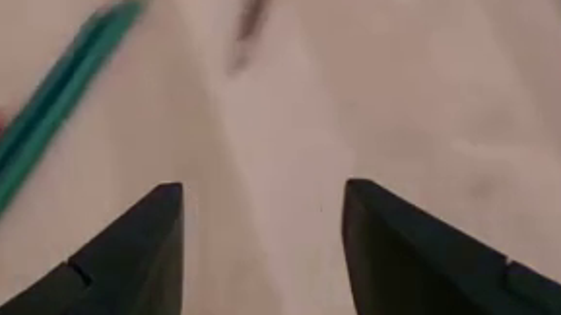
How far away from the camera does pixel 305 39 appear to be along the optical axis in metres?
0.275

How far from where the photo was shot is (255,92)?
0.861 feet

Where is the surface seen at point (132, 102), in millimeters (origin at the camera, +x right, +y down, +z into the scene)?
(-60, -22, 248)

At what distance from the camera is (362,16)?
285mm

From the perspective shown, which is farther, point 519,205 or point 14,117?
point 519,205

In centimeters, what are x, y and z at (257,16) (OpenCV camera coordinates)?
(-1.1, -6.2, 27.1)

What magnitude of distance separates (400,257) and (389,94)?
0.656 feet

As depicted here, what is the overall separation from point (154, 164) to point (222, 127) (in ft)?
0.104

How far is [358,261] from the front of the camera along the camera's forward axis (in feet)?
0.330

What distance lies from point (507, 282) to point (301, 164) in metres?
0.187

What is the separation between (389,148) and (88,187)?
0.124 meters

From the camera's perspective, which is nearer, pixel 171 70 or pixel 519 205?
pixel 171 70

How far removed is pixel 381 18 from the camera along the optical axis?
0.288 metres

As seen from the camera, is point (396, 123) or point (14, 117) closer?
point (14, 117)

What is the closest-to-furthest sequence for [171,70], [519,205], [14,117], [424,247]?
[424,247]
[14,117]
[171,70]
[519,205]

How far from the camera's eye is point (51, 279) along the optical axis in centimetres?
6.8

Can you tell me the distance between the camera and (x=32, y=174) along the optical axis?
23.0 cm

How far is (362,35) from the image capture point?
0.283 m

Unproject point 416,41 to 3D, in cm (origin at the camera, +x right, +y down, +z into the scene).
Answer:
(6.0, -5.2, 28.8)

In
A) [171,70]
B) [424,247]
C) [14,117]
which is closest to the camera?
[424,247]

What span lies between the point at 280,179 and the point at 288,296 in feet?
0.146

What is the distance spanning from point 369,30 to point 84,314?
24.1cm

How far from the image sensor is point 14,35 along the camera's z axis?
0.795ft
